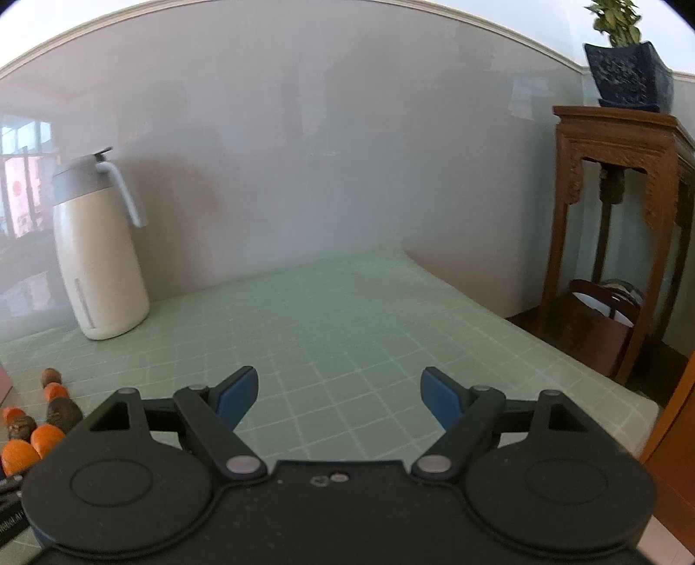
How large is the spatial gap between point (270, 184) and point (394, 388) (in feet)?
1.271

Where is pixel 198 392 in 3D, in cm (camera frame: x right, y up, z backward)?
(-4.3, -2.9, -9.0)

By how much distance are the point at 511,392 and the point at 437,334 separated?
0.116 meters

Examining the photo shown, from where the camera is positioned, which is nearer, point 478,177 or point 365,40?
point 365,40

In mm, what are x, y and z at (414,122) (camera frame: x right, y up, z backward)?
(143, 331, -542)

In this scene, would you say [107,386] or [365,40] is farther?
[365,40]

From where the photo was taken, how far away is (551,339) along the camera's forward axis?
655 mm

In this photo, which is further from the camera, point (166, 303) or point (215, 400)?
point (166, 303)

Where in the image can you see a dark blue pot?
(626, 73)

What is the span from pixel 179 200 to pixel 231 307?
201 millimetres

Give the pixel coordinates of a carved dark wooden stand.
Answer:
[612, 185]

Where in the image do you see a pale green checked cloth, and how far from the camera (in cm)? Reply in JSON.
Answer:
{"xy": [369, 313], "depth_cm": 40.0}

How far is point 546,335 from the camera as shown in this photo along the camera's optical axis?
2.242 ft

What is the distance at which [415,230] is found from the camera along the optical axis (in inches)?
24.60

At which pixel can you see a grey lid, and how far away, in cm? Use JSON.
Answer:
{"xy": [75, 181], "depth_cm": 30.2}

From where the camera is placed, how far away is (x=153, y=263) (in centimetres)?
48.1

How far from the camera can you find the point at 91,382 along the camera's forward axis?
0.292 m

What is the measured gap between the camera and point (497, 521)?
0.039m

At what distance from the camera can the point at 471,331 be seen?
1.108 feet

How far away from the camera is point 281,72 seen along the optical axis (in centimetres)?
43.8

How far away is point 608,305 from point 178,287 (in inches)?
38.14
